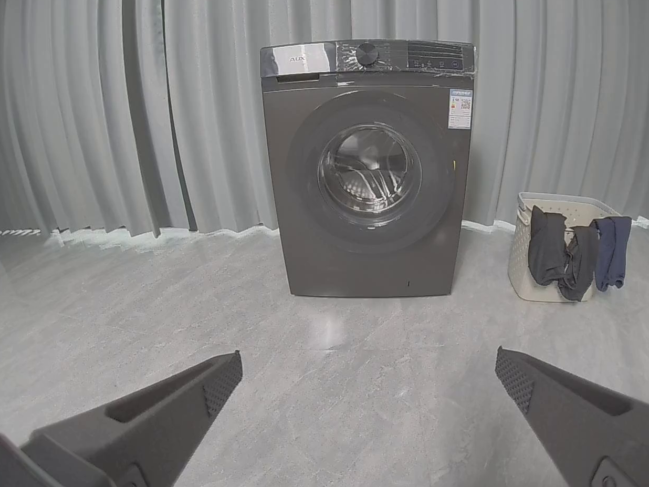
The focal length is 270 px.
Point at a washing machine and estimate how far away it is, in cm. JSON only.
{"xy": [368, 122], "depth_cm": 69.4}
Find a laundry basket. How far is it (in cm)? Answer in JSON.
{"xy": [578, 209], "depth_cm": 94.1}
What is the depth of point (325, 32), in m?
1.07
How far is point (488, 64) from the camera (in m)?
1.15
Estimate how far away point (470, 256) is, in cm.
121.9
